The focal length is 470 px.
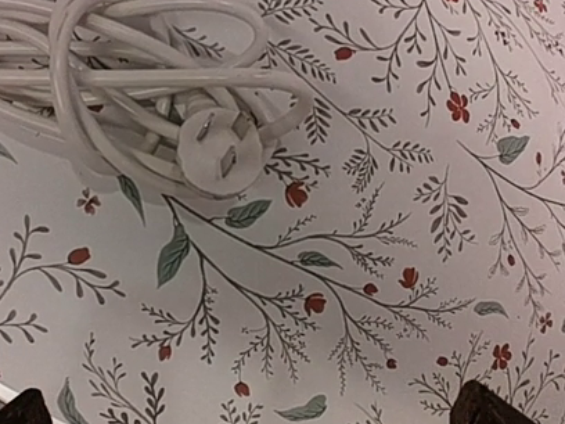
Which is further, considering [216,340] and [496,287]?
[496,287]

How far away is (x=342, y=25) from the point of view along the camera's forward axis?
0.241m

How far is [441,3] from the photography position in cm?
26.2

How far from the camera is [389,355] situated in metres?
0.253

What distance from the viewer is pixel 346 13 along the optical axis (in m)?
0.242

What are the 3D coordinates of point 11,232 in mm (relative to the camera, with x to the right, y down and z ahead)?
(-124, 11, 193)

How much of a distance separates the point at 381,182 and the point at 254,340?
0.345 feet

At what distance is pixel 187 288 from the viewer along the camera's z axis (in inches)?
8.62

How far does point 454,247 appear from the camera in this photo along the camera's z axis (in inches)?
10.43

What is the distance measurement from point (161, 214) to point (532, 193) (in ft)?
0.768

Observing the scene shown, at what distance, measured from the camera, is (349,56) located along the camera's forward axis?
0.242 meters

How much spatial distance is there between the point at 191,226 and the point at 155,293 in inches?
1.41

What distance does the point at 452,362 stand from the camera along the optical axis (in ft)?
0.877

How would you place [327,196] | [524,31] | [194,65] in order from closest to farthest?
1. [194,65]
2. [327,196]
3. [524,31]

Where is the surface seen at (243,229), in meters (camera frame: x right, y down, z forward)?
(-0.019, 0.008, 0.226)

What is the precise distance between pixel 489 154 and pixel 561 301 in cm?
12.7

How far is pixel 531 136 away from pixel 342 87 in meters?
0.143

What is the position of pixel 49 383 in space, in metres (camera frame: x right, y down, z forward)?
(-0.110, 0.085, 0.199)

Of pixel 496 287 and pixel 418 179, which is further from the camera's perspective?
pixel 496 287

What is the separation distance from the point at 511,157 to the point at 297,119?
0.505 feet

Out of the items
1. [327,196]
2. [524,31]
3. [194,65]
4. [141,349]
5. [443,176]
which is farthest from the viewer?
[524,31]

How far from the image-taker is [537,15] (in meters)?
0.290
